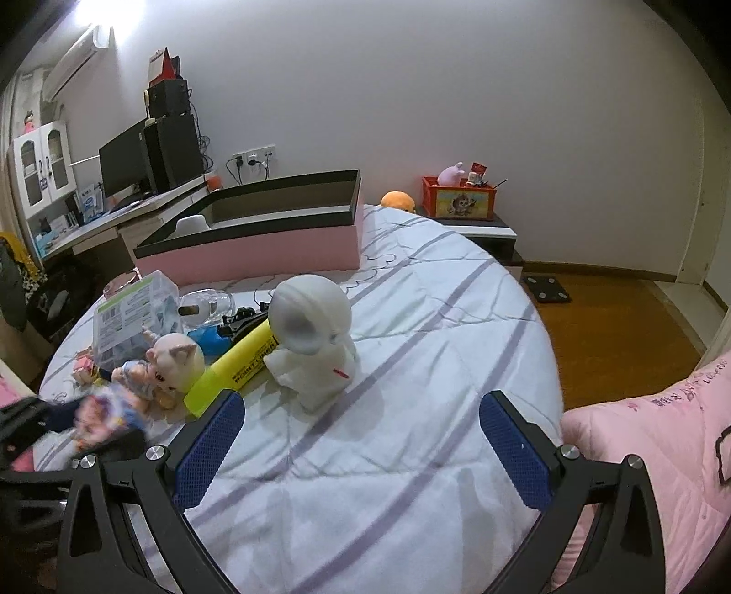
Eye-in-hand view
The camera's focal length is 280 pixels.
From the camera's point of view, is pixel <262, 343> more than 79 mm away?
yes
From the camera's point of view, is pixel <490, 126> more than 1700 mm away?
no
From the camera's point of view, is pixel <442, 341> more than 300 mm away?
no
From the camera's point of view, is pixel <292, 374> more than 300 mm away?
no
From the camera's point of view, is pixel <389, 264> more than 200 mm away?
yes
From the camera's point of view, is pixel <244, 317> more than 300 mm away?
no
